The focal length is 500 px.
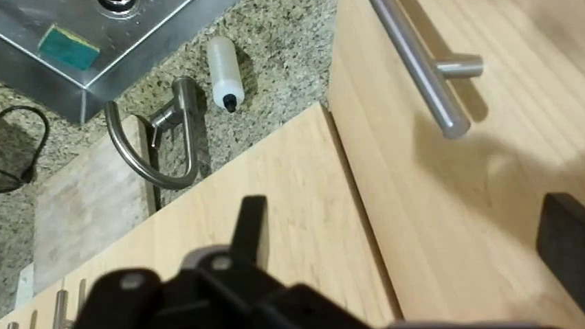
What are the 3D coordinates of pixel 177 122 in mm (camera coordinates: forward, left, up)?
(1173, 263, 97)

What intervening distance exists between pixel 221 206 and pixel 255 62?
2.259 ft

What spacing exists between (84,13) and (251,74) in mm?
423

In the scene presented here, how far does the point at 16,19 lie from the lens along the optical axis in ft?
3.874

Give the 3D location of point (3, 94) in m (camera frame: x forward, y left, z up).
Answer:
(1.132, 0.631, 0.153)

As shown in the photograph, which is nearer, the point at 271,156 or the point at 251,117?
the point at 271,156

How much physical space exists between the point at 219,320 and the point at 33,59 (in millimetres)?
1309

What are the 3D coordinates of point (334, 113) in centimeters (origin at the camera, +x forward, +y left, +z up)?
(48.1, -4.0, 4.9)

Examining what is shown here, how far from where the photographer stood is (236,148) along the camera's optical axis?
1.064m

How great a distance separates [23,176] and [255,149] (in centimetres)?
100.4

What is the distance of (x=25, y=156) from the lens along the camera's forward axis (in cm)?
127.1

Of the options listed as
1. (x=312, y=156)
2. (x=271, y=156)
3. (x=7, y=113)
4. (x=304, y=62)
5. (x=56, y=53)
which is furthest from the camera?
(x=56, y=53)

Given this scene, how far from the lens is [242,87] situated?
1042 millimetres

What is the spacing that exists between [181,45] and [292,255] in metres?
0.820

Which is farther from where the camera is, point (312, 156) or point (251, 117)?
point (251, 117)

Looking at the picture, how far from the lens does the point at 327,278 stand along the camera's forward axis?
0.407 m

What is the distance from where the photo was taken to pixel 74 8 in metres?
1.189

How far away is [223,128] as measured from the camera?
111.9 centimetres

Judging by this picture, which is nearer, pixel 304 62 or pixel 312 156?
pixel 312 156

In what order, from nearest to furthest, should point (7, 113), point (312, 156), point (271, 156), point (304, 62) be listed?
point (312, 156) → point (271, 156) → point (304, 62) → point (7, 113)

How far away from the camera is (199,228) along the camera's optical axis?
53.5 cm

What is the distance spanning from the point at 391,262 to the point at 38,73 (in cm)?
113.4

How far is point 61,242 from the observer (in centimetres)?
120.0
